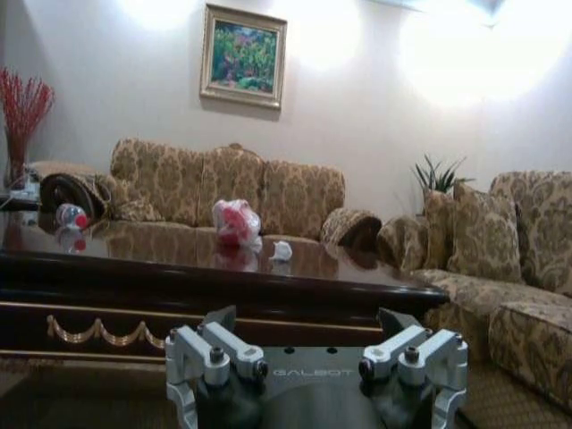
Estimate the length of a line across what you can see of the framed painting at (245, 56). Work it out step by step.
Real size ≈ 78.7 cm
Edge pixels: (203, 53), (284, 60)
Size in the image = √((284 − 203)² + (60 − 53)²) = 81 px
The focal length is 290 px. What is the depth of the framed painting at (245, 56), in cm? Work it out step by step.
Depth = focal length × real size ÷ size in the image = 290 × 78.7 ÷ 81 = 281.8 cm
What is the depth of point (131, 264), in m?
0.75
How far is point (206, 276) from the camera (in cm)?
76.8
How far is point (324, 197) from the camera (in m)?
2.65
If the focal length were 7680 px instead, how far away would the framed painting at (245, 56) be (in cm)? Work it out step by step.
Depth = focal length × real size ÷ size in the image = 7680 × 78.7 ÷ 81 = 7461.9 cm
